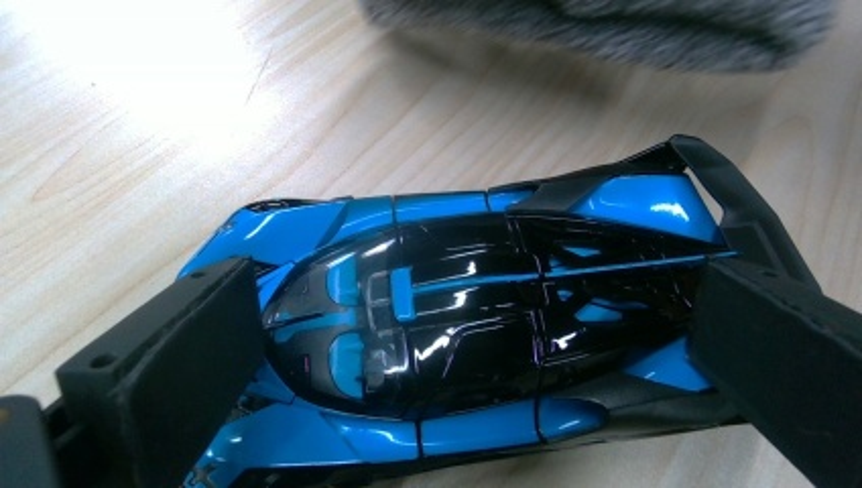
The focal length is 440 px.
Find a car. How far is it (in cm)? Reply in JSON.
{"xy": [476, 312], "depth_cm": 8.7}
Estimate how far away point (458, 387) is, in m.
0.09
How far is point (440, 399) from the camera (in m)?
0.09
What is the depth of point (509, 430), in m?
0.09
